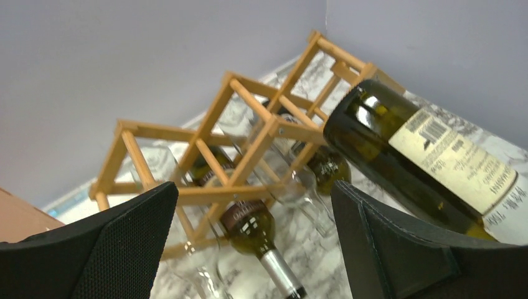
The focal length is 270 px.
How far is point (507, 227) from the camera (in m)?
0.17
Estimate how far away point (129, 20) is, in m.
0.45
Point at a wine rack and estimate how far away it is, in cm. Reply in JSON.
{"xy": [109, 187], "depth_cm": 36.1}
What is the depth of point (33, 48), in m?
0.39
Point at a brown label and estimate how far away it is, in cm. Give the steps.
Location: (243, 208)
Edges: (222, 222), (259, 200)
Size in the image = √((259 - 222)² + (222 - 200)²) = 43 px
Physical size ≈ 6.1 cm
Depth = focal length · physical size / size in the image = 270 · 6.1 / 43 = 38.3 cm
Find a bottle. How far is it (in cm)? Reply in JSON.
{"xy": [462, 191], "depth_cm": 18.5}
